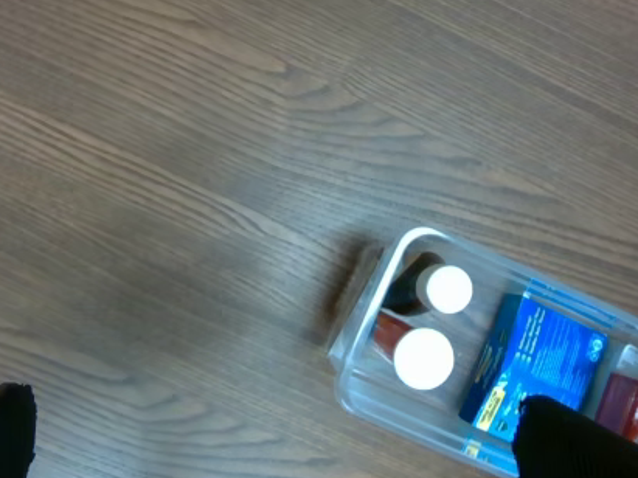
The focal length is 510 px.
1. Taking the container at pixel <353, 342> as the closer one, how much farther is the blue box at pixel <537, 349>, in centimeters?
8.7 centimeters
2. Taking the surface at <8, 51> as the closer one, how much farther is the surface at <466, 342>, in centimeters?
7.2 centimeters
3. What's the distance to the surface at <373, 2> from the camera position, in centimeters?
42.9 centimeters
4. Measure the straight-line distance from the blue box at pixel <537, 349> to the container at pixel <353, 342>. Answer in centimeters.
17.5 centimeters
